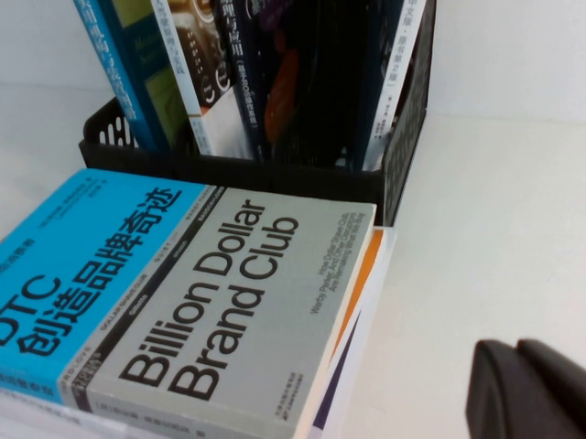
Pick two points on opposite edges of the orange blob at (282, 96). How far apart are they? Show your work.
Physical size ~ 9.2 cm
Edge pixels: (272, 143), (293, 49)
Size in pixels = sqrt((293 - 272)**2 + (143 - 49)**2) = 96 px
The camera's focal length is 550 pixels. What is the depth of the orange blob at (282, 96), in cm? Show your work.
Distance from the camera = focal length * physical size / size in pixels = 550 * 9.2 / 96 = 52.7 cm
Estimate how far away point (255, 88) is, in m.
0.473
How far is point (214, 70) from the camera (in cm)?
43.9
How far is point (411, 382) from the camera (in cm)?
36.0
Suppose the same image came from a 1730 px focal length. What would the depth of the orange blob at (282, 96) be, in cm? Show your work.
Distance from the camera = focal length * physical size / size in pixels = 1730 * 9.2 / 96 = 165.8 cm
